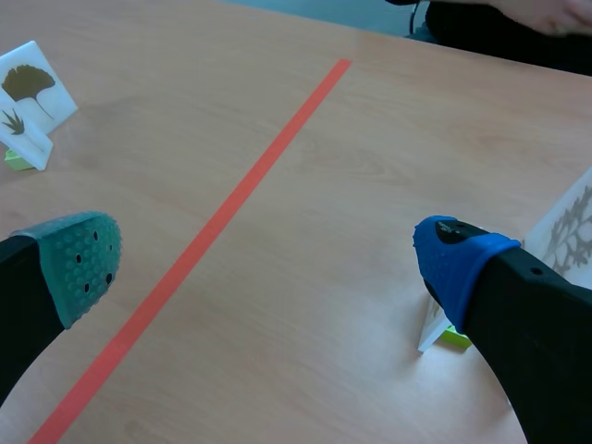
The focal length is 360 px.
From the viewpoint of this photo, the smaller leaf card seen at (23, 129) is 16.5 inches away.
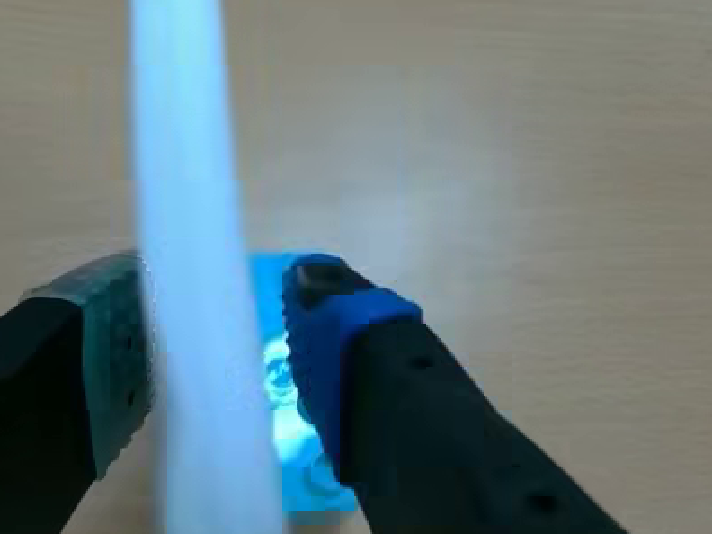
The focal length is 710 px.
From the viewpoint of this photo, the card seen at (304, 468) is 6.3 inches away.
